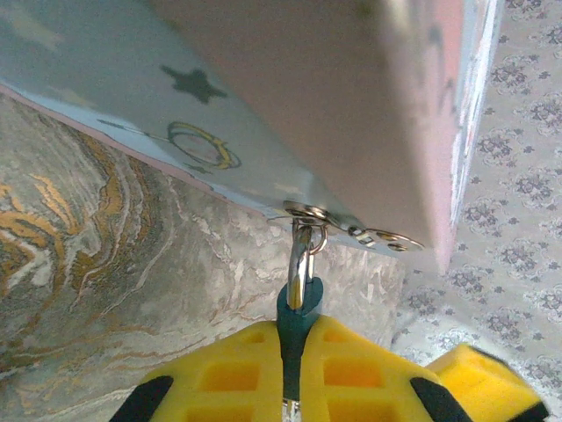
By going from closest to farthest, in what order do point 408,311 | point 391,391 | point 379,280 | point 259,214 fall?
point 391,391, point 259,214, point 379,280, point 408,311

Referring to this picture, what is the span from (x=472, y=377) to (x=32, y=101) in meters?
0.170

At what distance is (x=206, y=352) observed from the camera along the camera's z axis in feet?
0.237

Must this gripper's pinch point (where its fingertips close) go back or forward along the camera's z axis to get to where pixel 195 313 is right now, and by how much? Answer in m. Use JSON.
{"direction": "forward", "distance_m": 0.032}

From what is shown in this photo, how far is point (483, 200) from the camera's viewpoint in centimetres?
54.0

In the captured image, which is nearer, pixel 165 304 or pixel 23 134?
pixel 23 134

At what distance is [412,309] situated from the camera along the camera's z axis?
1.945 ft

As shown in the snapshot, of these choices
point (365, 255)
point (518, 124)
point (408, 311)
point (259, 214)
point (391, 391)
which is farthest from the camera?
point (408, 311)

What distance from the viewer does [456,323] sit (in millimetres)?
558

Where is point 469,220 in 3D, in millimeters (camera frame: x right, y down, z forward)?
(305, 15, 549)

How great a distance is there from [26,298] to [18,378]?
18 millimetres

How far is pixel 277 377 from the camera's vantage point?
2.48 inches

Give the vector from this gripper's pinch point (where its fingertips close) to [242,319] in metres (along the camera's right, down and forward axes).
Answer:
(-0.018, 0.014, 0.062)

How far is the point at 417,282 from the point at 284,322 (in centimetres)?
56.5

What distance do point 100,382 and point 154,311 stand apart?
0.076 ft

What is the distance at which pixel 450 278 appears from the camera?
22.17 inches

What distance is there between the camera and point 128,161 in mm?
89

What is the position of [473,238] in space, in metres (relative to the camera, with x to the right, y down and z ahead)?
(0.311, 0.044, 0.546)

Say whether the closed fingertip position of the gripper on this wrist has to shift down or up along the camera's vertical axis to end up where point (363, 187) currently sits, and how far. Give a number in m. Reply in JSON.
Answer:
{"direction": "up", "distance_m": 0.039}

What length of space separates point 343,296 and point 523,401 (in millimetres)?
150

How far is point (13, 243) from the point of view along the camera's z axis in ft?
0.226

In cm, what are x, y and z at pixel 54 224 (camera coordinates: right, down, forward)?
(-4.9, 0.3, 7.5)

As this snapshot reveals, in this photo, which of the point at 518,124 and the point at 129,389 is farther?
the point at 518,124

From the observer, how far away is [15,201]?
6.8cm

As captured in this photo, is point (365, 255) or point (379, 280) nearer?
point (365, 255)

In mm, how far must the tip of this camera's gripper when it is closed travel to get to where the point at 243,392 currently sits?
36

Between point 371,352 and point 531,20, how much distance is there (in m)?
0.648
